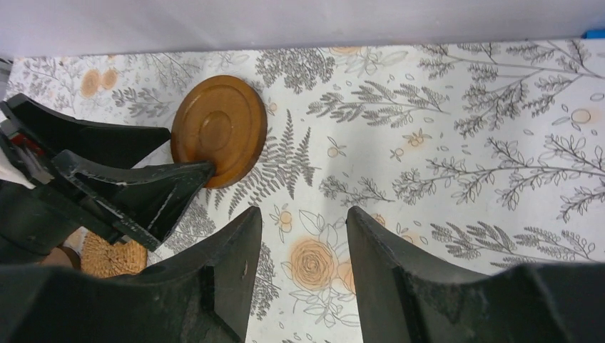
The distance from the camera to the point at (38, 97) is 46.4 cm.
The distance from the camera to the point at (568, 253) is 17.8 cm.
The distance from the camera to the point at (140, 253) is 31.9 cm.
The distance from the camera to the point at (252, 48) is 30.7 cm.
